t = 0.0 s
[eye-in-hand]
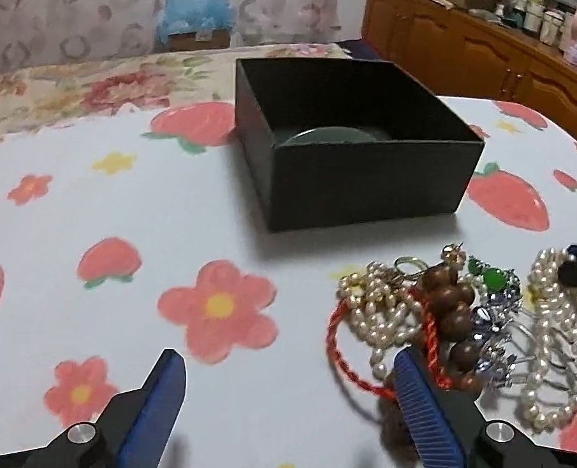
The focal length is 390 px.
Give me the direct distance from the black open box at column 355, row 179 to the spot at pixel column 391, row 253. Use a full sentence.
The direct distance between the black open box at column 355, row 179 and the spot at pixel column 391, row 253 works out to 4.6 cm.
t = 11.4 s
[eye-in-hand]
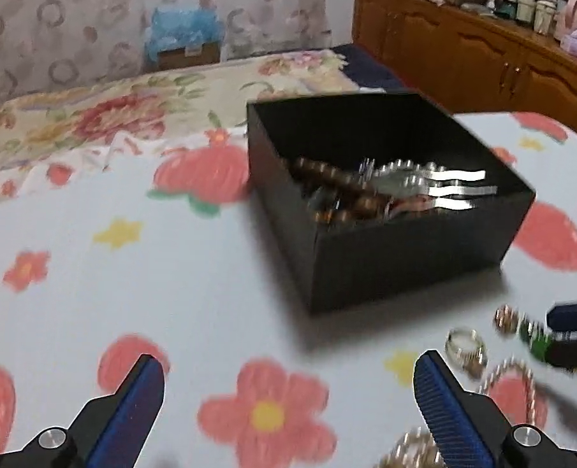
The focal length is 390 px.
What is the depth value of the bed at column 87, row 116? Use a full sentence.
The photo places the bed at column 87, row 116 at a depth of 99.2 cm.
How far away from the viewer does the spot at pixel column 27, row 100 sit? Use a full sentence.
The spot at pixel column 27, row 100 sits 100.5 cm from the camera.
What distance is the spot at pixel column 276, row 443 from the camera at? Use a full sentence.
The distance between the lens and the spot at pixel column 276, row 443 is 14.1 cm.
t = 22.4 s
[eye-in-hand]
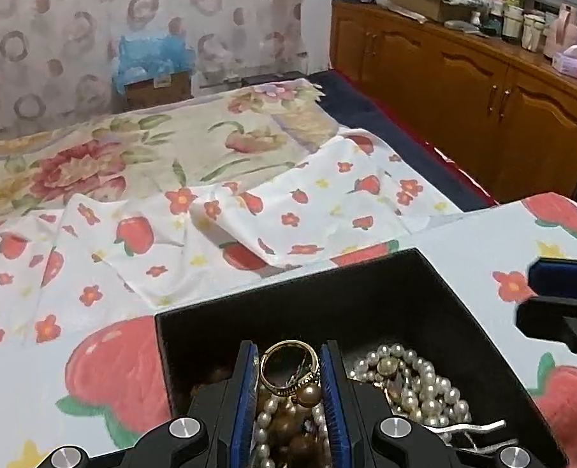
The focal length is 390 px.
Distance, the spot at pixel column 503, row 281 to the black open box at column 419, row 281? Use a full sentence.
Taking depth into account, the spot at pixel column 503, row 281 and the black open box at column 419, row 281 are 10.9 cm apart.
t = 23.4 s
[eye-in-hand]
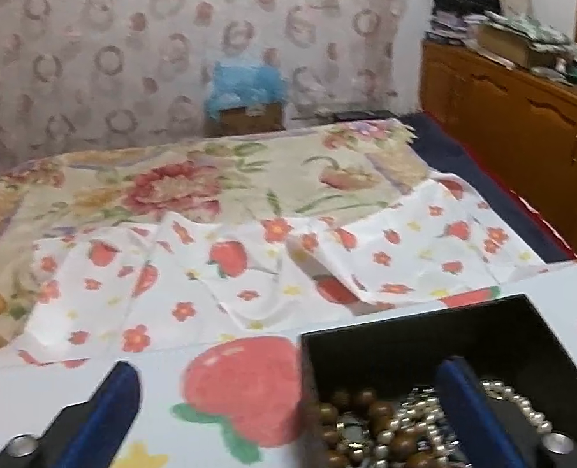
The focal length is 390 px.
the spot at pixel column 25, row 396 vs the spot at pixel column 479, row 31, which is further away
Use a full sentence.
Out of the spot at pixel column 25, row 396 and the spot at pixel column 479, row 31, the one further from the camera is the spot at pixel column 479, row 31.
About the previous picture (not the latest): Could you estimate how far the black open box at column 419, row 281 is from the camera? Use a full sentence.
The depth of the black open box at column 419, row 281 is 18.4 cm.
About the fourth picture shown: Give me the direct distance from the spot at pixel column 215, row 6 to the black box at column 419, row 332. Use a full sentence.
The distance from the spot at pixel column 215, row 6 to the black box at column 419, row 332 is 185.7 cm.
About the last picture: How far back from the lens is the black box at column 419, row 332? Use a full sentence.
The range from the camera to the black box at column 419, row 332 is 18.0 cm.
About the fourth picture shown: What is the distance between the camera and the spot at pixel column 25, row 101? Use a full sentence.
Judging by eye, the spot at pixel column 25, row 101 is 154.9 cm from the camera.
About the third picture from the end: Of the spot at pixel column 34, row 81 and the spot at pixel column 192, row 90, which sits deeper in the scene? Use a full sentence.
Between the spot at pixel column 34, row 81 and the spot at pixel column 192, row 90, the greater distance from the camera belongs to the spot at pixel column 34, row 81.
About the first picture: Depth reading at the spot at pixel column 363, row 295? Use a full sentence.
The spot at pixel column 363, row 295 has a depth from the camera of 18.6 cm.
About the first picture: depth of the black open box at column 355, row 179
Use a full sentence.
The z-distance from the camera to the black open box at column 355, row 179 is 20.2 cm.
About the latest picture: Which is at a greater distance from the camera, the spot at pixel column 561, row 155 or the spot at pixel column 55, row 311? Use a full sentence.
Of the spot at pixel column 561, row 155 and the spot at pixel column 55, row 311, the one with the larger depth is the spot at pixel column 561, row 155.
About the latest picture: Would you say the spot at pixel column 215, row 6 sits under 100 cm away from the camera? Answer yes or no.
No
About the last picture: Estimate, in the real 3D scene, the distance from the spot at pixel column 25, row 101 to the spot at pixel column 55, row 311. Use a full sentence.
The segment joining the spot at pixel column 25, row 101 and the spot at pixel column 55, row 311 has a length of 157.0 cm.
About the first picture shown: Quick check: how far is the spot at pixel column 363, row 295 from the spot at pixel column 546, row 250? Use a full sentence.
In the real scene, the spot at pixel column 363, row 295 and the spot at pixel column 546, row 250 are separated by 13.7 cm, point to point.
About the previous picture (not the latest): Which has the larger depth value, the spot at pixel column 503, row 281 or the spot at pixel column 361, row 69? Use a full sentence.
Of the spot at pixel column 503, row 281 and the spot at pixel column 361, row 69, the camera is farther from the spot at pixel column 361, row 69.
